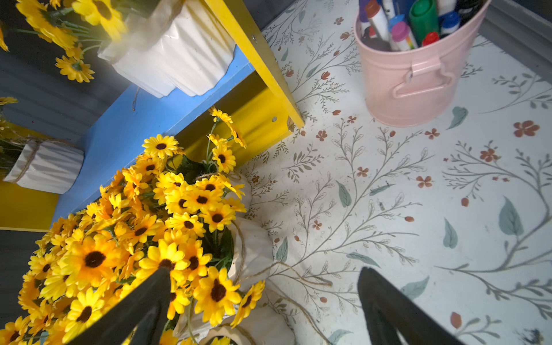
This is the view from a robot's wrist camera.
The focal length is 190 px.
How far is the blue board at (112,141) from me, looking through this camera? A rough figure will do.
About 348 millimetres
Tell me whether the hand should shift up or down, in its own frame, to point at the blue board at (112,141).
Down
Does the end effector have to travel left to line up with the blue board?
Yes
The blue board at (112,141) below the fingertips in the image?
No
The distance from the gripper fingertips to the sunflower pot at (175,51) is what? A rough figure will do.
About 206 millimetres
